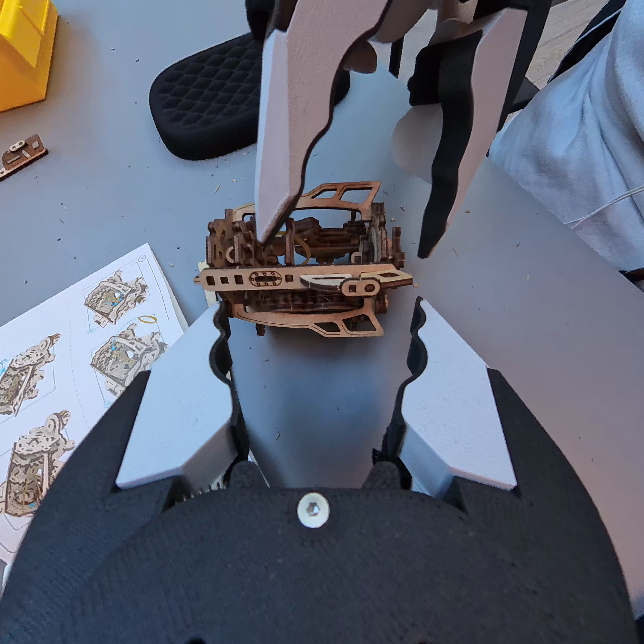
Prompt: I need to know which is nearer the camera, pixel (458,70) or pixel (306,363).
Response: pixel (458,70)

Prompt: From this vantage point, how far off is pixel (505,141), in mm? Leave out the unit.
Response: 285

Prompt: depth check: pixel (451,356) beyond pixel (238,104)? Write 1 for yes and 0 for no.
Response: 0

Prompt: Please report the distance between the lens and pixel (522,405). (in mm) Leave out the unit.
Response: 75

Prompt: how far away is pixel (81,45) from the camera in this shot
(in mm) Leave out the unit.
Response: 328

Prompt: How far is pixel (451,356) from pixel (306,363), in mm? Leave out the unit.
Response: 96

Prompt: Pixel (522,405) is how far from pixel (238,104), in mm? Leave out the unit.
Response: 294

